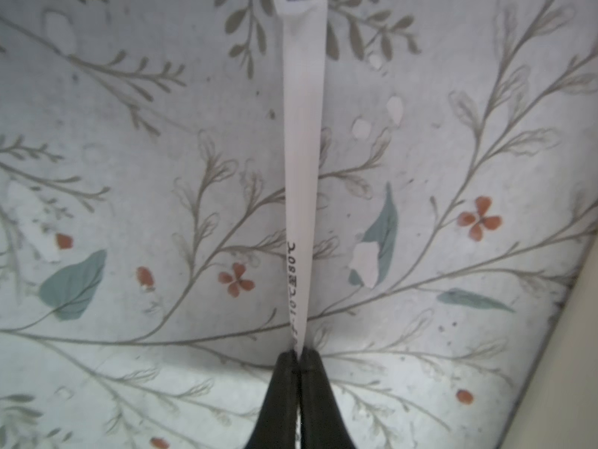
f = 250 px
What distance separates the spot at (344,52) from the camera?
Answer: 7.4 centimeters
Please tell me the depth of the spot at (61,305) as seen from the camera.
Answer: 9.2 centimeters
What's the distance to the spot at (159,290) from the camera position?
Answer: 8.9 centimeters
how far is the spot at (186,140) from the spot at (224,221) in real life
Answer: 2.6 centimeters
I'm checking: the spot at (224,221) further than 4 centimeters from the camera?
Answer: yes
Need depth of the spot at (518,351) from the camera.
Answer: 9.3 centimeters
